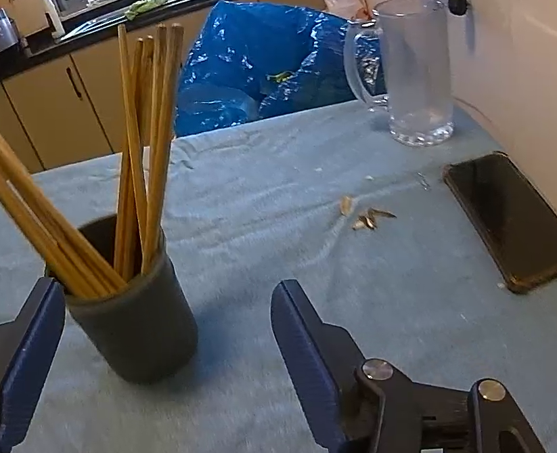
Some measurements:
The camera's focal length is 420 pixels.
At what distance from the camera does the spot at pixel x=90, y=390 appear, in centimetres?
27.6 cm
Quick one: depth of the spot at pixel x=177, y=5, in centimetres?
126.4 cm
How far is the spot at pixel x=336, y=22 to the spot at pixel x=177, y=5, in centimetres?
80.2 cm
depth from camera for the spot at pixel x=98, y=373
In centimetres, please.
28.8 cm
